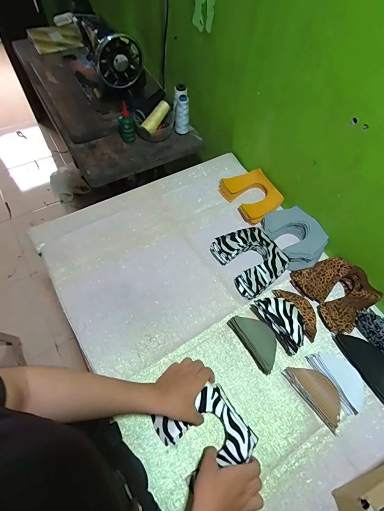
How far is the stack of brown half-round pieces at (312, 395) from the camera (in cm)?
54.3
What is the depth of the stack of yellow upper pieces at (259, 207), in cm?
78.8
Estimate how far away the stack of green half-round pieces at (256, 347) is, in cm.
57.9
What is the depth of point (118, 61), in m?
0.795
